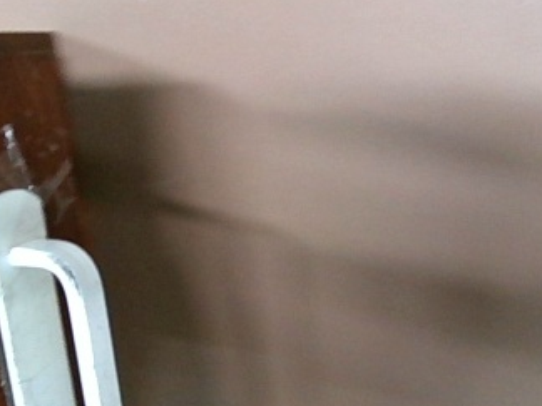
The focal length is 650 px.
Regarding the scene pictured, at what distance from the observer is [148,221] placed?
1.431 ft

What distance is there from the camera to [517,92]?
31.9 cm

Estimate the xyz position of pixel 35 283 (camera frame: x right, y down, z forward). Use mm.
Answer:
(-101, 34, 287)

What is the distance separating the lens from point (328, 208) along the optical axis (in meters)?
0.381

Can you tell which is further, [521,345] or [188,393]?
[188,393]

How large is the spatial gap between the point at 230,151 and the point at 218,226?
0.167ft

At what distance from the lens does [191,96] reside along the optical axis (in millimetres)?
395

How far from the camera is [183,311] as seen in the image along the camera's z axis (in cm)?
44.7

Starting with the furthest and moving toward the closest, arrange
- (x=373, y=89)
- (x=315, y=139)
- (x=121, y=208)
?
(x=121, y=208), (x=315, y=139), (x=373, y=89)

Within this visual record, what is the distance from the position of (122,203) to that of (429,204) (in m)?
0.204

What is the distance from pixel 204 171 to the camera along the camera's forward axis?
0.407m

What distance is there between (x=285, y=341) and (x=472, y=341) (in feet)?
0.391

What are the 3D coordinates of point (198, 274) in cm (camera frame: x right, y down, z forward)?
(-4.7, 4.7, 43.3)

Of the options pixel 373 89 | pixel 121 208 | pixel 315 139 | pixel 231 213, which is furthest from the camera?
pixel 121 208

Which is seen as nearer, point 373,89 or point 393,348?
point 373,89

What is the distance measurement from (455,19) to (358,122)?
7.6cm

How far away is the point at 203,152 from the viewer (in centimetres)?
40.4

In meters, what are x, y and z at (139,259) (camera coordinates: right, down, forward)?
(-0.089, 0.038, 0.449)

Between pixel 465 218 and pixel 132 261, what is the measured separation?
227mm

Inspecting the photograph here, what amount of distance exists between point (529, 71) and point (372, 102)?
83mm

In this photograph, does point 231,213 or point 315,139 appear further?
point 231,213

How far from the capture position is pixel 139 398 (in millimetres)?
489

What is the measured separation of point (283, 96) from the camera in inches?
14.60
